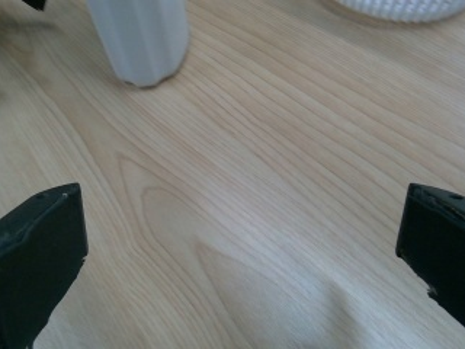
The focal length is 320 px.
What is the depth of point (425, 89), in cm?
18.6
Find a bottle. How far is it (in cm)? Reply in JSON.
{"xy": [141, 25], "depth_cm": 17.7}
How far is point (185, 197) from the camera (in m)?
0.16
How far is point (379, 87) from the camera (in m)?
0.19
